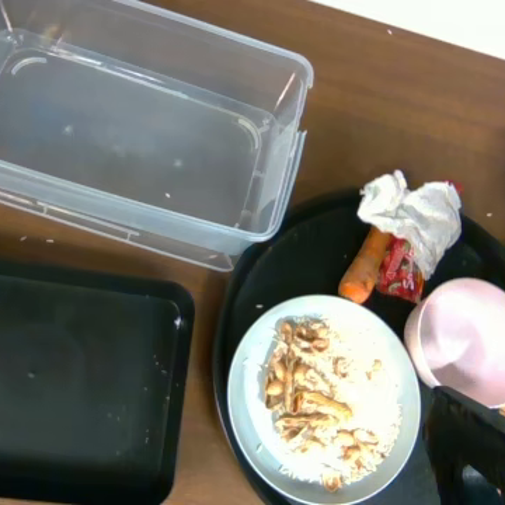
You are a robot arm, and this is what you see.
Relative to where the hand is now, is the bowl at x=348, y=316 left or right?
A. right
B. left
A
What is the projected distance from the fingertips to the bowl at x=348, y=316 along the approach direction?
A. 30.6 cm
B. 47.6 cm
A
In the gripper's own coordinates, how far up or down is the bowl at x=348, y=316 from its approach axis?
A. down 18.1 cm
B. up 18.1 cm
A
